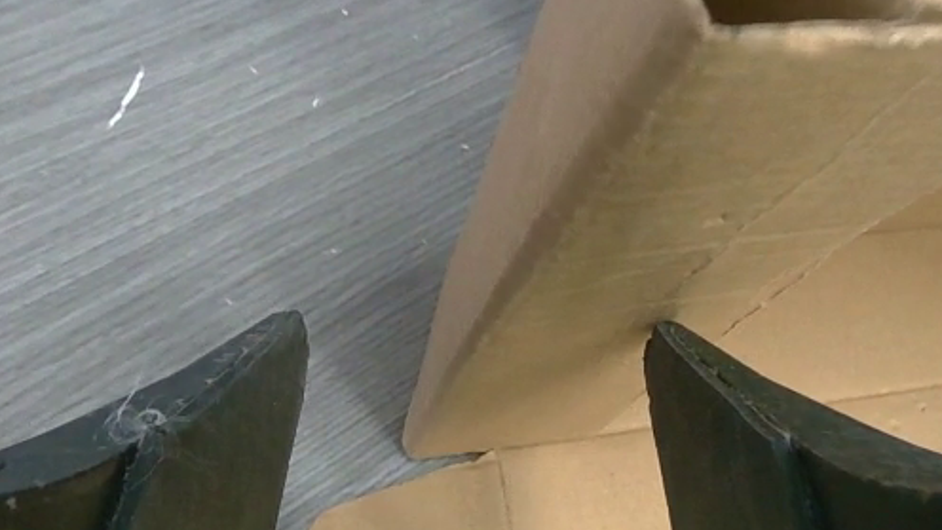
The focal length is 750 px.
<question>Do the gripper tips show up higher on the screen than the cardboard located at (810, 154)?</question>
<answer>no</answer>
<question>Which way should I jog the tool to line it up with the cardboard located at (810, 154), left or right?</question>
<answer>right</answer>
